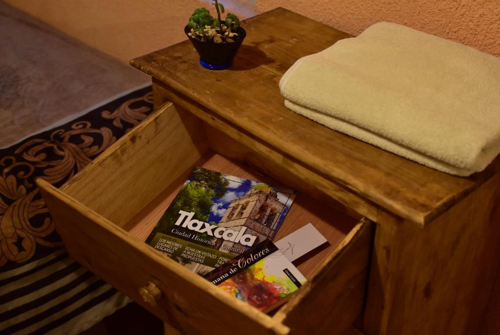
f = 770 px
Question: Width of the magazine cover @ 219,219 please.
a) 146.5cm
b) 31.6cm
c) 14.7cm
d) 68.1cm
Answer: c

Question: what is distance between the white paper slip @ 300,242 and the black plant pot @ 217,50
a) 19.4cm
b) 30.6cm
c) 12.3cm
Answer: b

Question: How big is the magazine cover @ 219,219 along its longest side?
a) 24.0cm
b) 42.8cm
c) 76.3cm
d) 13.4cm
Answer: a

